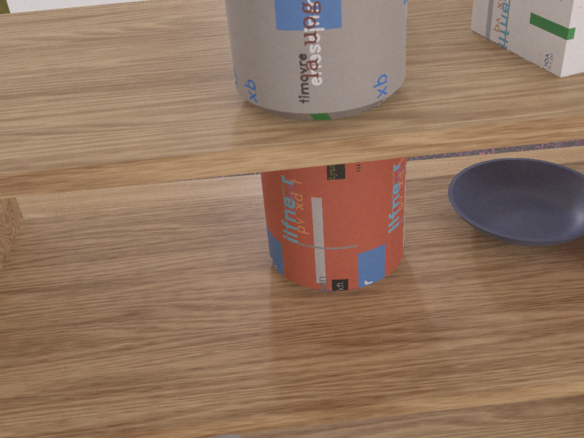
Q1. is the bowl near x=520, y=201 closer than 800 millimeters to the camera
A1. yes

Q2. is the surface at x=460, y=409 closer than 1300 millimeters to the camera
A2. yes

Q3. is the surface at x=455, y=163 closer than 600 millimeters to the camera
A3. no

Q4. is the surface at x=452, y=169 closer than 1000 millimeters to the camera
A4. yes

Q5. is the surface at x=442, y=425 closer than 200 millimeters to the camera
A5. no

